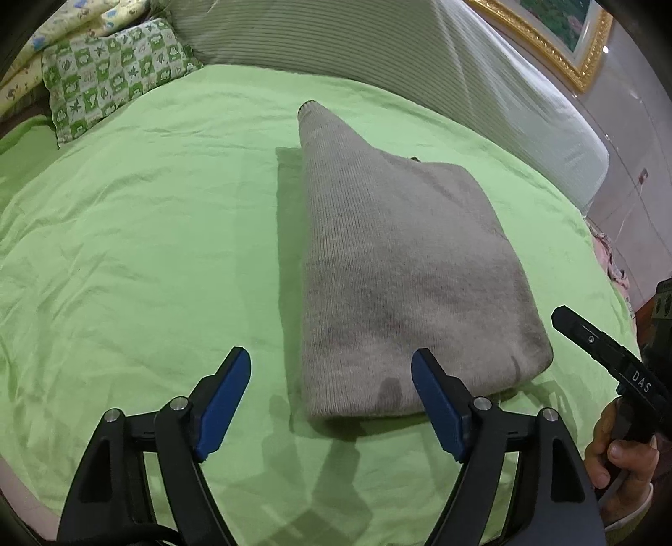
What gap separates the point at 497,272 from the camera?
192 millimetres

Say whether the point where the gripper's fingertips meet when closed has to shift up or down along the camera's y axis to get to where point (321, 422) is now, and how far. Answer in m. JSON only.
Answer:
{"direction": "down", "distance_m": 0.053}

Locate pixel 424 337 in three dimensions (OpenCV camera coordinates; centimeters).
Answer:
(5.7, 3.4, 15.0)

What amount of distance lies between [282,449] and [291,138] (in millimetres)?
344

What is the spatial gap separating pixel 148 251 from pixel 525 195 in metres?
0.661

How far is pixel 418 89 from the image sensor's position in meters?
0.391

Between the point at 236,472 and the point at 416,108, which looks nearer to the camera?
the point at 236,472

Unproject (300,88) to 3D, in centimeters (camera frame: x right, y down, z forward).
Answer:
(-6.0, -35.8, 38.2)

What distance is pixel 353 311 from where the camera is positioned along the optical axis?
14.4 cm

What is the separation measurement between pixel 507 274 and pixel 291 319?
0.192m

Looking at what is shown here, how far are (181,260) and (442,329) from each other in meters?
0.199

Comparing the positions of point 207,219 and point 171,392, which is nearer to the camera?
point 171,392

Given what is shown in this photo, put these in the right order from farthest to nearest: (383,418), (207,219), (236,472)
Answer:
(207,219)
(383,418)
(236,472)

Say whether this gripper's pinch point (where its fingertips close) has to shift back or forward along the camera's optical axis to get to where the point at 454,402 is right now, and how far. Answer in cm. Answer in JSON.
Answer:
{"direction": "back", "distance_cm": 5.7}

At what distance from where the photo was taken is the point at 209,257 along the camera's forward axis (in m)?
0.190

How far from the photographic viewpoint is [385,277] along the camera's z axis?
0.149 m

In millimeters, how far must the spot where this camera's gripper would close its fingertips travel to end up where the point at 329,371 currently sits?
14

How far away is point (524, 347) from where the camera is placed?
18.3cm

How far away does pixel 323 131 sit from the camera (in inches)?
8.16

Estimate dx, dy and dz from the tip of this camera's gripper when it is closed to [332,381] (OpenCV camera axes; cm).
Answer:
(0.0, 1.9, 0.1)

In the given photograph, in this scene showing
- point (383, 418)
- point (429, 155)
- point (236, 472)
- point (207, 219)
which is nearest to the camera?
point (236, 472)

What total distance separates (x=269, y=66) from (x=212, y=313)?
20.93 inches

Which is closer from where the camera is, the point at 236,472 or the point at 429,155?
the point at 236,472

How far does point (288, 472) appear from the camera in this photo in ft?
0.403

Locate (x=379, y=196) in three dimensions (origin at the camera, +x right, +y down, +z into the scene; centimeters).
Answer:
(3.3, -6.0, 17.3)

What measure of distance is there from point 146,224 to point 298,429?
21.2cm

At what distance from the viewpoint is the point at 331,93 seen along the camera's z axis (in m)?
0.393
